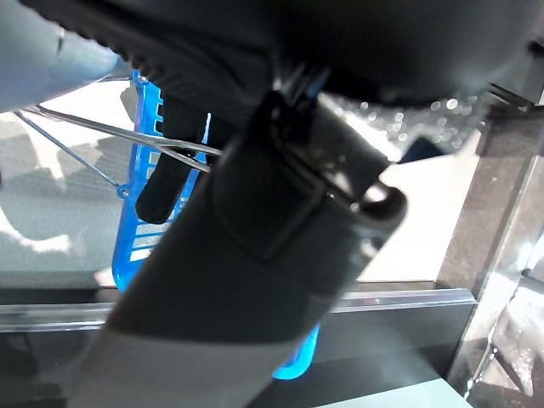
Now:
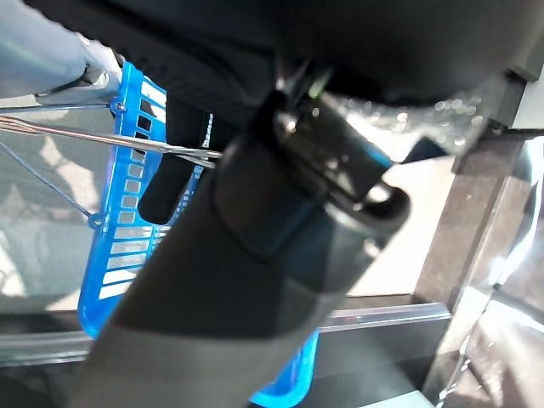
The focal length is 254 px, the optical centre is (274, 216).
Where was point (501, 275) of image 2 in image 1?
[530, 260]
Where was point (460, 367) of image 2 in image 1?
[487, 356]
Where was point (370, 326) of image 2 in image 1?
[390, 309]
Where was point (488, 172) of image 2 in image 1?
[514, 152]
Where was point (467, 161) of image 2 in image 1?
[491, 142]
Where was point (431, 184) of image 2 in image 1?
[454, 167]
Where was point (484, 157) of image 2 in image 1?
[510, 137]
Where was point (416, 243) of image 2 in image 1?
[439, 228]
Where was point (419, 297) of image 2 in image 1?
[442, 283]
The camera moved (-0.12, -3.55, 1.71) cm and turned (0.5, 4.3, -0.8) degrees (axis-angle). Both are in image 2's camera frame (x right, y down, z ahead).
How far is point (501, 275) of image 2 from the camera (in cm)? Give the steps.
Match in image 1: (530, 260)
Lens distortion: too large to triangulate
Estimated depth ≈ 83.1 cm
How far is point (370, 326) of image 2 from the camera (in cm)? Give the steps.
Match in image 1: (390, 309)
Lens distortion: small
Without the rotation = (390, 309) rotated by (-0.5, -4.3, 0.8) degrees = (367, 310)
Disparity in y = 310 - 326 = -16 px
Pixels from centre = 310 - 216 = 94 px
Depth = (focal length * move down - pixels from centre * move ahead) / disparity = (254 * (-3.55) - 94 * 1.71) / (-16) = (-901.7 - 160.74) / (-16) = -1062.44 / (-16) = 66.4 cm
